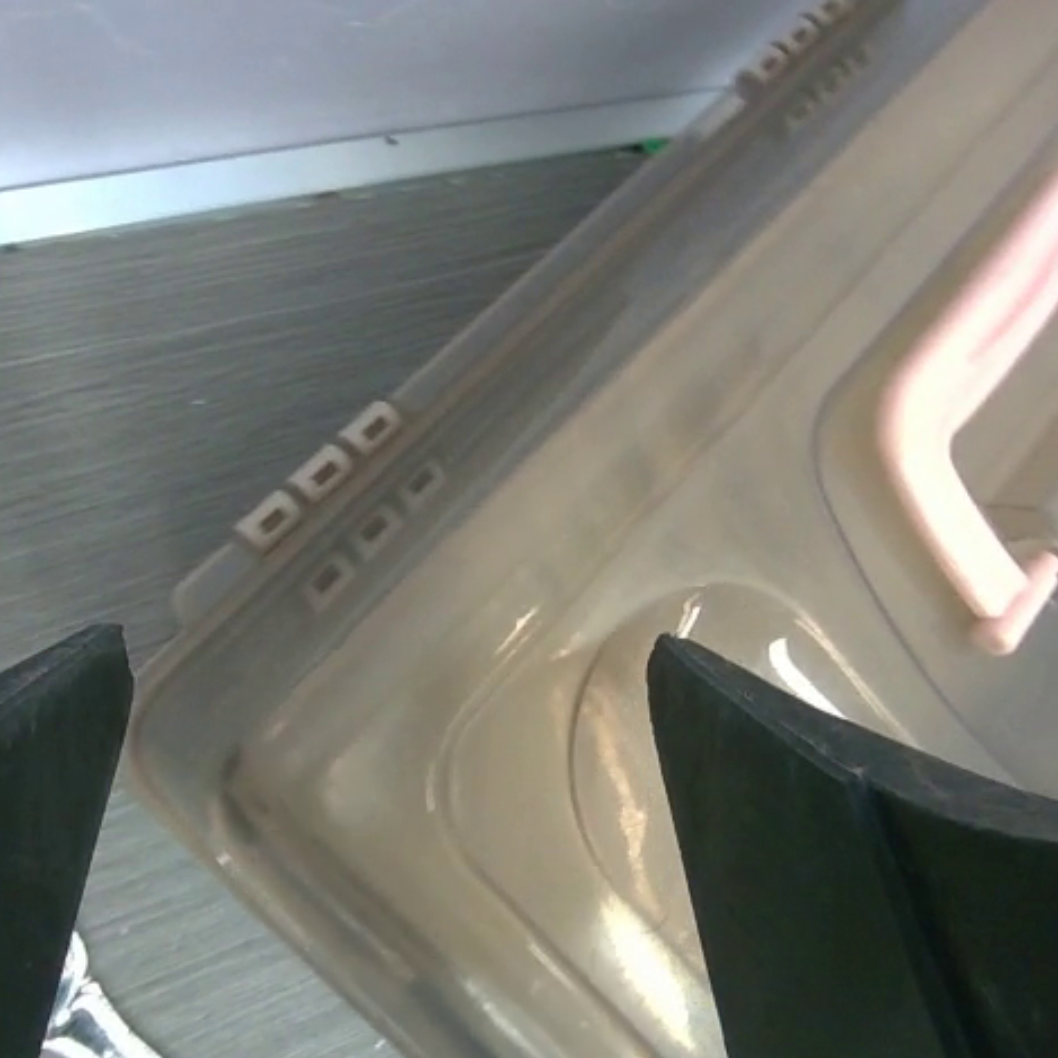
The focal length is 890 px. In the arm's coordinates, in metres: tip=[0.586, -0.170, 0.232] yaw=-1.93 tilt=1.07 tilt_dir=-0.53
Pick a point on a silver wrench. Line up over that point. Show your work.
Silver wrench: at (91, 1036)
Spot straight below the gripper: (386, 645)
Error right in the picture ≈ -0.043 m
Error up in the picture ≈ -0.129 m
Picture right, in the arm's axes = (cos(yaw), sin(yaw)) = (cos(-1.93), sin(-1.93)) = (-0.352, -0.936)
Picture up, in the arm's axes = (-sin(yaw), cos(yaw)) = (0.936, -0.352)
Move = error right × picture right + error up × picture up = -0.043 × (-0.352, -0.936) + (-0.129) × (0.936, -0.352) = (-0.106, 0.086) m
Goal = tip + move = (0.586, -0.170) + (-0.106, 0.086) = (0.480, -0.084) m
Length of the move = √((-0.106)² + 0.086²) = 0.136 m
Already lined up (within 0.02 m)? 0.136 ≥ 0.02, so no
